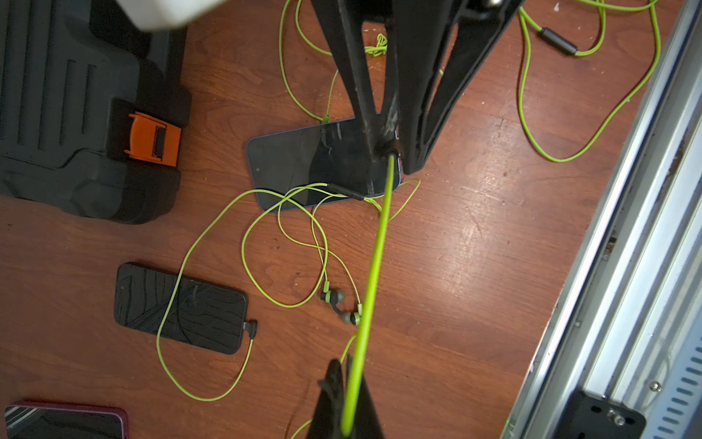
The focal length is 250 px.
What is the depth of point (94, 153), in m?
0.20
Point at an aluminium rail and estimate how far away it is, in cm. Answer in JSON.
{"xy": [627, 228], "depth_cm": 24.3}
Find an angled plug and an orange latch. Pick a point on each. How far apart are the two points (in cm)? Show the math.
Angled plug: at (250, 328), depth: about 27.7 cm
Orange latch: at (153, 139), depth: about 21.5 cm
Gap in the image plane: about 18.9 cm
Depth gap = 27.7 - 21.5 = 6.2 cm
Total distance = sqrt(gap in the image plane^2 + depth gap^2) = sqrt(18.9^2 + 6.2^2) = 19.9 cm
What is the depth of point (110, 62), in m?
0.19
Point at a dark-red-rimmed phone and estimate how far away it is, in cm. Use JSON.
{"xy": [64, 422], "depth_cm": 30.4}
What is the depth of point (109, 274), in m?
0.29
